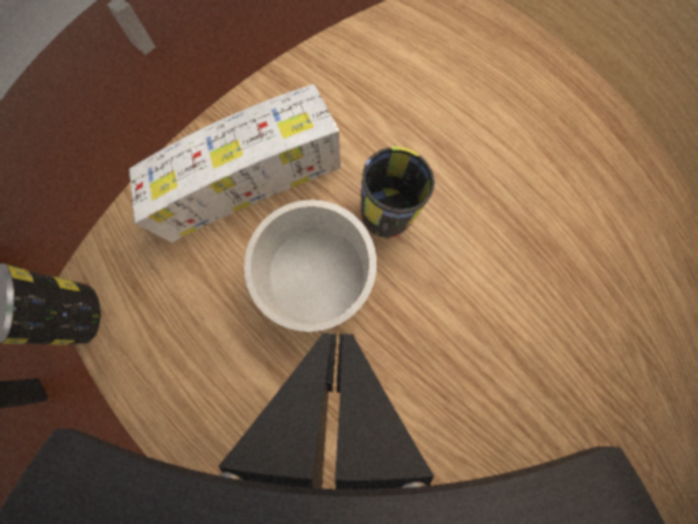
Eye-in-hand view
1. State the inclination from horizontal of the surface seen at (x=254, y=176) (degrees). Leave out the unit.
90
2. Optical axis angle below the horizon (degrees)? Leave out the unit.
79
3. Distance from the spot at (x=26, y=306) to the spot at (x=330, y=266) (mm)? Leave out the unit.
264
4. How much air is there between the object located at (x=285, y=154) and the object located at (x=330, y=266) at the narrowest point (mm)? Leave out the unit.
39
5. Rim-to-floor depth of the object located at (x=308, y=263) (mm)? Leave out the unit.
47
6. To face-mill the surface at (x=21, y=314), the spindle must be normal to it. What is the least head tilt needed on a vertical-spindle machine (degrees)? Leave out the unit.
90
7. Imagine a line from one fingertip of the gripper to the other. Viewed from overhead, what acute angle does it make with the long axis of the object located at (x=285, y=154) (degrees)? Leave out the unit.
23
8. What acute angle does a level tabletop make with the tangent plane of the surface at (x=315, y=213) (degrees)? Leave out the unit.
88
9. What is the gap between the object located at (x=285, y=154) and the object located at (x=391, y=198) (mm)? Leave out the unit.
35
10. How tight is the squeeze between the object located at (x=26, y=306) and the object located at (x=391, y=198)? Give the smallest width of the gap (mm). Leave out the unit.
280
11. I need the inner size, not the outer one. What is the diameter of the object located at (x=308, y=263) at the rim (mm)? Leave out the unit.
80
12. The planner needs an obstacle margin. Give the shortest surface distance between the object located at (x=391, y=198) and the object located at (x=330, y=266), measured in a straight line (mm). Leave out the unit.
12
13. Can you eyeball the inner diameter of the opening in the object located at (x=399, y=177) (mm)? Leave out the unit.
46
